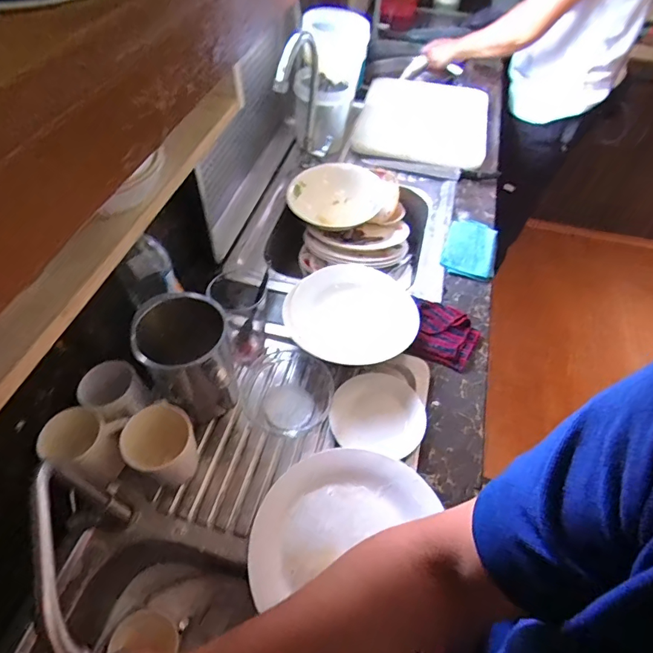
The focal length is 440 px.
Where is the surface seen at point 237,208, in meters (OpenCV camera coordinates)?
(-0.203, -0.268, 0.995)

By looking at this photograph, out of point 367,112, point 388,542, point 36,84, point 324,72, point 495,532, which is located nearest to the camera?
point 36,84

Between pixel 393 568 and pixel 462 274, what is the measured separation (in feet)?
2.06

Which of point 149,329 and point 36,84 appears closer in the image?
point 36,84

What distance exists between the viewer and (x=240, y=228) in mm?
1002

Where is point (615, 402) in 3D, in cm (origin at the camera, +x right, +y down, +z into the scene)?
(16.3, 4.3, 24.6)

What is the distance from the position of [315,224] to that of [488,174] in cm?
44.2

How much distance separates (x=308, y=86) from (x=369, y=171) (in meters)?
0.24

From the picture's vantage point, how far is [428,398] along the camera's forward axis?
715 mm

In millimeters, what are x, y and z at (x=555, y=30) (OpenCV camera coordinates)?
(630, -815, 1202)

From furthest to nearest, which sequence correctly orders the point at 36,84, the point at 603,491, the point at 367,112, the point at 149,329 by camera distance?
the point at 367,112, the point at 149,329, the point at 603,491, the point at 36,84

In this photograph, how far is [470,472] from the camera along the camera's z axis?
63.4cm

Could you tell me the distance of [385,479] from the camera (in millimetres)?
579

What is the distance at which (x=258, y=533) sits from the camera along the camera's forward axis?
0.55m

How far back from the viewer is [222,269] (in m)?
0.85

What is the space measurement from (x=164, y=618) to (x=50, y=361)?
0.36m

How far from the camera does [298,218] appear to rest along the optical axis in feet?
3.16

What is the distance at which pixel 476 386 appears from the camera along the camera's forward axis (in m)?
0.72

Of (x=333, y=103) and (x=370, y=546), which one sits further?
(x=333, y=103)

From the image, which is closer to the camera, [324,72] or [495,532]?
[495,532]

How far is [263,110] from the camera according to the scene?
42.75 inches

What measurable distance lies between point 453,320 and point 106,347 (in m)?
0.57

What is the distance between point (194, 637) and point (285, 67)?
0.93 metres
